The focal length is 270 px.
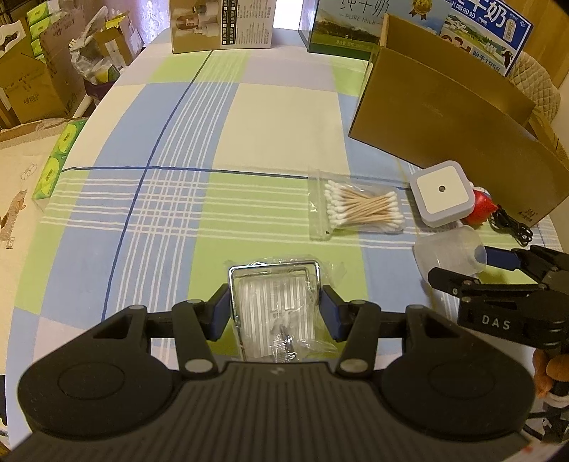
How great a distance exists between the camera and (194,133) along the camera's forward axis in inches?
11.24

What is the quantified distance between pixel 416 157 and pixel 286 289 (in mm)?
249

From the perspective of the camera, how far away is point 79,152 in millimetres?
258

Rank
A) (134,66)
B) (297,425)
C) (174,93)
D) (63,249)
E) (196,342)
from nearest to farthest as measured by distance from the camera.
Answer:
(297,425) → (196,342) → (63,249) → (174,93) → (134,66)

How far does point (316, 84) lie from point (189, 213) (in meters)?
0.282

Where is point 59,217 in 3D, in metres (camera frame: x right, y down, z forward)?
(-0.233, -0.009, 0.213)

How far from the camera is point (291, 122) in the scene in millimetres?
311

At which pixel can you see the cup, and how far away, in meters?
(450, 250), 0.223 meters

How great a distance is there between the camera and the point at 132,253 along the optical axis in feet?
0.683

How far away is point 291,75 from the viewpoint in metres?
0.370

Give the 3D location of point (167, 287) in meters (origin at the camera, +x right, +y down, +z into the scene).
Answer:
(-0.089, 0.050, 0.198)

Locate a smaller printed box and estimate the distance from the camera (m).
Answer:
[221,25], 0.354 m

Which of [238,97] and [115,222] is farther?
[238,97]

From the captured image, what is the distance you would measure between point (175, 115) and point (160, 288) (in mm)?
219

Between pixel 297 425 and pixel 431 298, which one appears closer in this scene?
pixel 297 425

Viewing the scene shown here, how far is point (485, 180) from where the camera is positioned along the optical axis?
0.261m

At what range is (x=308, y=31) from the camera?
0.408 metres

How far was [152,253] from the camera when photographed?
21.1 centimetres

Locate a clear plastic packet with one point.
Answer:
(275, 305)

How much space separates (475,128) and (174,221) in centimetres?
32.6
